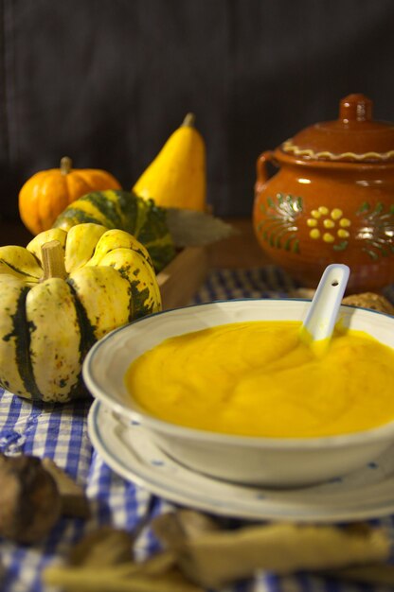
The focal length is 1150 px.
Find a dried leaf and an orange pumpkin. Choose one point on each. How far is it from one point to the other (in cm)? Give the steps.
Dried leaf: pixel (196, 228), depth: about 98.1 cm
Orange pumpkin: pixel (58, 192), depth: about 98.9 cm
Offset across the image: about 12.3 cm
Depth offset = 98.9 - 98.1 = 0.8 cm
Total distance = sqrt(offset across the image^2 + depth offset^2) = sqrt(12.3^2 + 0.8^2) = 12.3 cm
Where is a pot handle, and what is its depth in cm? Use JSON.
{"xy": [262, 168], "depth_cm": 98.5}
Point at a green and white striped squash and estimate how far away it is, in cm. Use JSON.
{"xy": [124, 219], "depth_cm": 90.1}
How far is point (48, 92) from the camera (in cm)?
118.0
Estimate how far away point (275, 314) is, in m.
0.753
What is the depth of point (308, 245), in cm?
92.8
